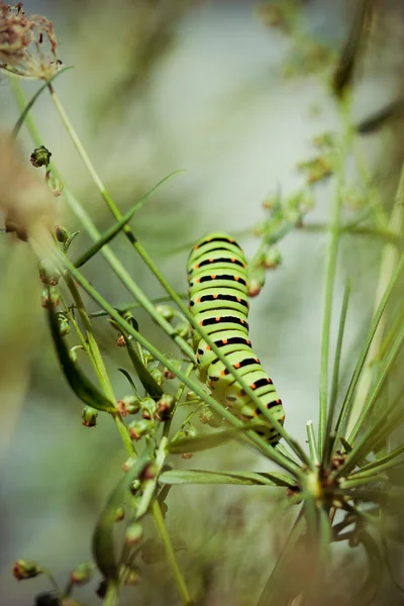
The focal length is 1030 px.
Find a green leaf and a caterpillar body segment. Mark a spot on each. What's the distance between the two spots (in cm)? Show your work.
Green leaf: pixel (225, 478), depth ~ 14.8 cm
Caterpillar body segment: pixel (227, 330), depth ~ 17.1 cm
Offset in the image plane ~ 2.0 cm
Depth offset = 17.1 - 14.8 = 2.3 cm
Distance = sqrt(offset in the image plane**2 + depth offset**2) = sqrt(2.0**2 + 2.3**2) = 3.0 cm
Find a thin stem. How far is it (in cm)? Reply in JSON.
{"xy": [164, 282], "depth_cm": 14.8}
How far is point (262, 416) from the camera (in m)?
0.160
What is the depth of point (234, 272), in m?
0.178
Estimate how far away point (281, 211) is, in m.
0.191
